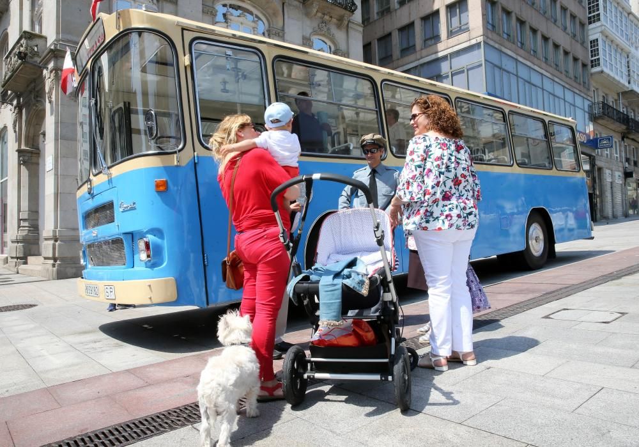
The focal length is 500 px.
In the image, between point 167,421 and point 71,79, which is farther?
point 71,79

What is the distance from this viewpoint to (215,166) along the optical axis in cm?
516

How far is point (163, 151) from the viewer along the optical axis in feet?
16.0

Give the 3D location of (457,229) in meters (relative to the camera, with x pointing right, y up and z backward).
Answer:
(1.00, -0.04, -3.58)

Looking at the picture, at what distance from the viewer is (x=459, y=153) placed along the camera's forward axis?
12.1 feet

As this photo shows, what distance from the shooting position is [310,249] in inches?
225

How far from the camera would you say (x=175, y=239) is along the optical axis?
15.7 feet

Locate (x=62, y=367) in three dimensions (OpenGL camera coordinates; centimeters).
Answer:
(-238, -133, -459)

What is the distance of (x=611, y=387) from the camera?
310 centimetres

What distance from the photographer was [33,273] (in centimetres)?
1485

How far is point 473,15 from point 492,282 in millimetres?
21518

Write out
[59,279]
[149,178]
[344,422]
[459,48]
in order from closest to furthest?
[344,422] < [149,178] < [59,279] < [459,48]

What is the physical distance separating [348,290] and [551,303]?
3957 mm

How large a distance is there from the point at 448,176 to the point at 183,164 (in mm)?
2643

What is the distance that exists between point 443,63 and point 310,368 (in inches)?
1050

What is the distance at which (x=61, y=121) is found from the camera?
1413 cm

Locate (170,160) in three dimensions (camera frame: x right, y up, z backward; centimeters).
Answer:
(-146, 62, -487)

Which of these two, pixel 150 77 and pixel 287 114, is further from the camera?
pixel 150 77

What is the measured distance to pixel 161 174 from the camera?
482 cm

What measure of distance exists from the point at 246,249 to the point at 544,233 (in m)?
8.29

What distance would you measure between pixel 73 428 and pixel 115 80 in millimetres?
3533

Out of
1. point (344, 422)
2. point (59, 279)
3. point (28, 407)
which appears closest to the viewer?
point (344, 422)

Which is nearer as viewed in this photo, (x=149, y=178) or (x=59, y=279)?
(x=149, y=178)
